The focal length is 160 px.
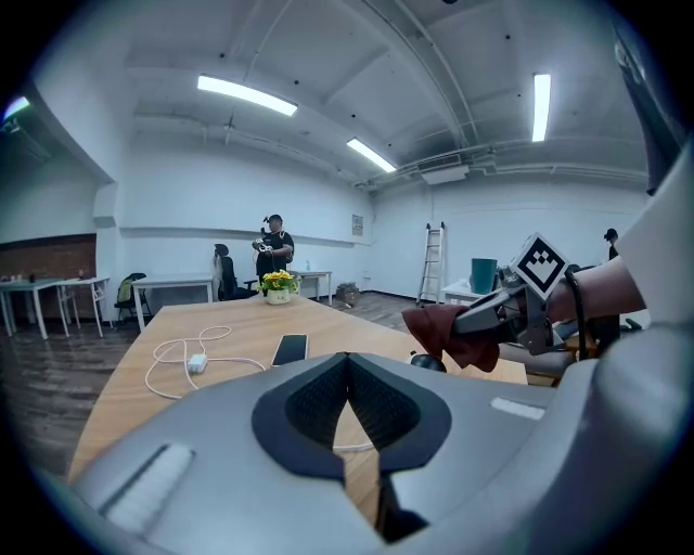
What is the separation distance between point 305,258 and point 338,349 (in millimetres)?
3161

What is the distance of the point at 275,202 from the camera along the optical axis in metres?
2.811

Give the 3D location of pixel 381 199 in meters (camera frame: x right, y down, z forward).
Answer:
(1.023, -2.148, 4.462)

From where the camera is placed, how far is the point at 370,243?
15.475 ft

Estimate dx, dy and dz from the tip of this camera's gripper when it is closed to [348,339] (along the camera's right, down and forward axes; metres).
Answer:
(0.000, 0.150, 0.372)

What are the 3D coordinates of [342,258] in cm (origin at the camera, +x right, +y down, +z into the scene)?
(-9.6, -38.6, 410.0)

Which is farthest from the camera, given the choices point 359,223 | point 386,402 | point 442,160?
point 359,223

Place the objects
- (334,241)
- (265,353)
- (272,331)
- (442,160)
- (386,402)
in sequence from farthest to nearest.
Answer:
(334,241), (442,160), (272,331), (265,353), (386,402)

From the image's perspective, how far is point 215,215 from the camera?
2.143m

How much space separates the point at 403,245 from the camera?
157.59 inches

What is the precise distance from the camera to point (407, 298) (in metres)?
3.981

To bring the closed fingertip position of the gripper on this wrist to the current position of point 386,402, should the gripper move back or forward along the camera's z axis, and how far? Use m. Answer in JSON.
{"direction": "back", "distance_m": 0.041}

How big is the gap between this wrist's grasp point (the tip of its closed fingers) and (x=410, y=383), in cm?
5.0

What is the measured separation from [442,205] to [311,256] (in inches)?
126.03

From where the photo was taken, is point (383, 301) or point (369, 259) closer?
point (383, 301)

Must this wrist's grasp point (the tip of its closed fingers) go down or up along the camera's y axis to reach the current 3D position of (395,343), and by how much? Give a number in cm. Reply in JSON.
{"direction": "down", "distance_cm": 15.7}

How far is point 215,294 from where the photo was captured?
7.090 feet

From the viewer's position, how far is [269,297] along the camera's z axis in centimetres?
81.7

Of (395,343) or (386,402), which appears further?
(395,343)

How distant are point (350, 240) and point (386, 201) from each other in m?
1.561

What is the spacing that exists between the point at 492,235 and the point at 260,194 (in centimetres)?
451.8

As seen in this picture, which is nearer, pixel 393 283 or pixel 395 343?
pixel 395 343

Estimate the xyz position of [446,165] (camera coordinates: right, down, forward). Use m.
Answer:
(1.886, -2.046, 2.463)

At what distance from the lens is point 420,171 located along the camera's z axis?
9.447 ft

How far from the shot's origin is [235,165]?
2.205 metres

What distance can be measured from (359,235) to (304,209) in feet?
5.670

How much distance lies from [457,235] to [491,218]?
81.4 cm
